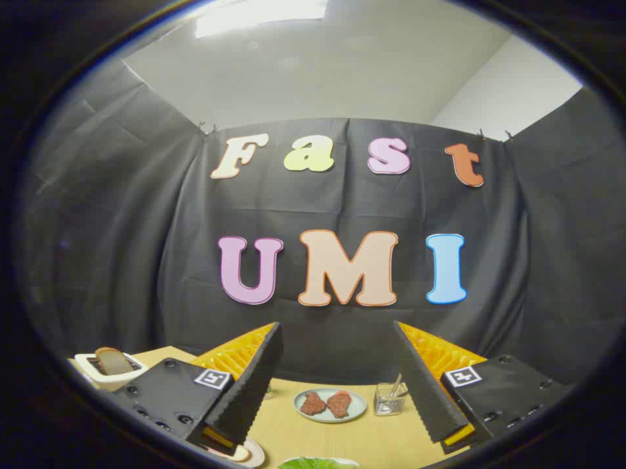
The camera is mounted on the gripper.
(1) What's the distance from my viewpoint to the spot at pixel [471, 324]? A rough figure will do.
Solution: Approx. 560 mm.
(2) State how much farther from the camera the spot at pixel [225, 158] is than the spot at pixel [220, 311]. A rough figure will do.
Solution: Approx. 203 mm.
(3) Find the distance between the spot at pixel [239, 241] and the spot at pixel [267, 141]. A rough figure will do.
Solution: Approx. 579 mm.
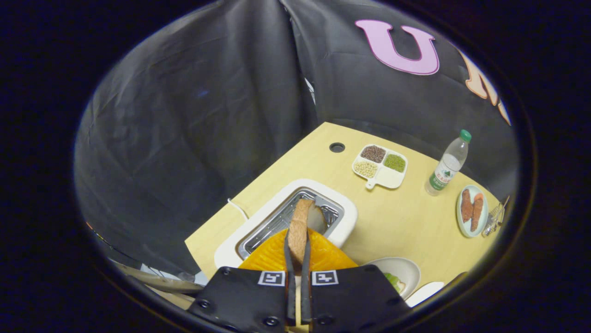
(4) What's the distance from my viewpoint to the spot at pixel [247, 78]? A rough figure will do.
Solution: Approx. 446 mm.
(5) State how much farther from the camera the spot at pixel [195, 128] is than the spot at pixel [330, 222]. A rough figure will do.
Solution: Approx. 267 mm.
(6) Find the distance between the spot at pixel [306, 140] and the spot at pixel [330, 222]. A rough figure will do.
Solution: Approx. 441 mm.
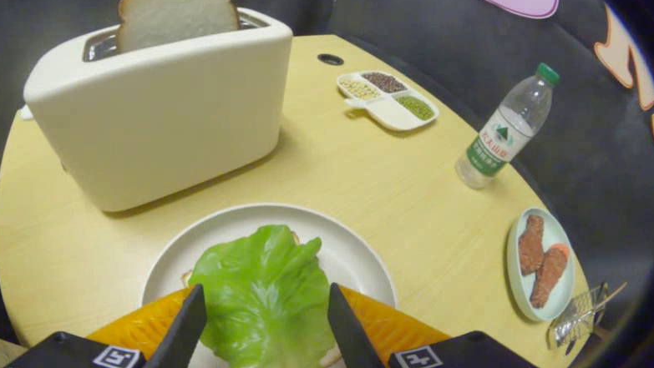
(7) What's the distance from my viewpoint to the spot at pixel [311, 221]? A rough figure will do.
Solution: Approx. 236 mm.
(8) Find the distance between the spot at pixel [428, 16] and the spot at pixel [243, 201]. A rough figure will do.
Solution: Approx. 608 mm.
